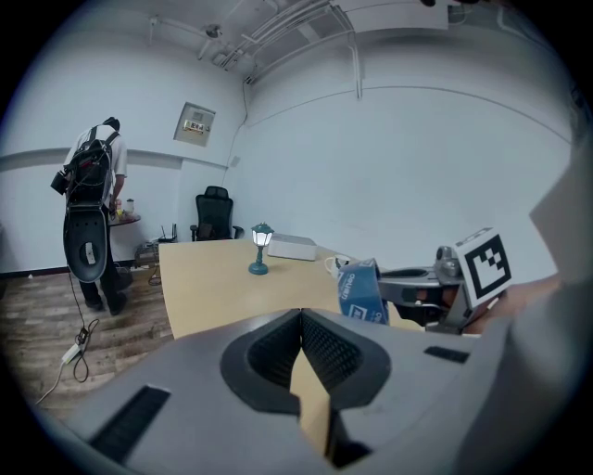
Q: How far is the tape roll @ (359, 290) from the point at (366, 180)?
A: About 957 mm apart.
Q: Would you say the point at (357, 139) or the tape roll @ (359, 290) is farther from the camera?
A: The point at (357, 139).
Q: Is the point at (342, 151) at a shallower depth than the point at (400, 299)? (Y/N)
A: N
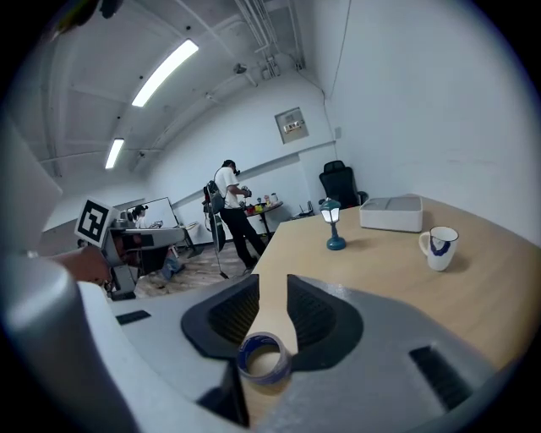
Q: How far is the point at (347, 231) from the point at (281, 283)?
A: About 383 mm apart.
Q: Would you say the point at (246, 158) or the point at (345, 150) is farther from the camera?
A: The point at (246, 158).
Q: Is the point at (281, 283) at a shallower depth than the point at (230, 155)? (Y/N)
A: Y
